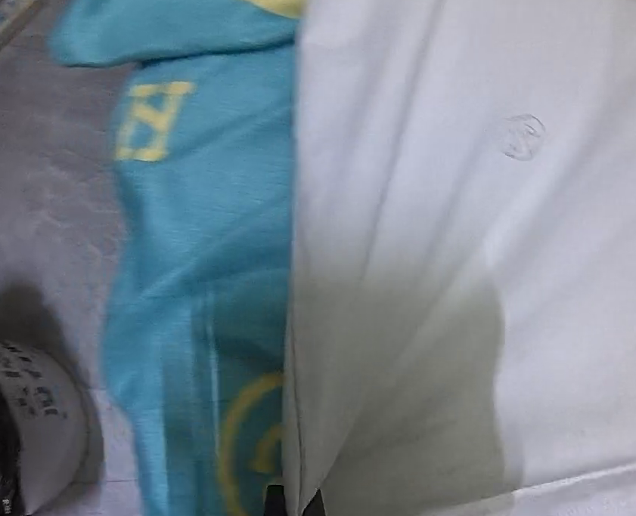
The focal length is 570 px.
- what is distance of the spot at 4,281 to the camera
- 25.6 inches.
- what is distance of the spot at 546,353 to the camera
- 7.6 inches.
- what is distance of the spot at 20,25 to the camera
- 28.6 inches.
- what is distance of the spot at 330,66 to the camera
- 8.1 inches.
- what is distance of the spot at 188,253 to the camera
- 10.6 inches.
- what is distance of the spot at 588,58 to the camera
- 8.6 inches.
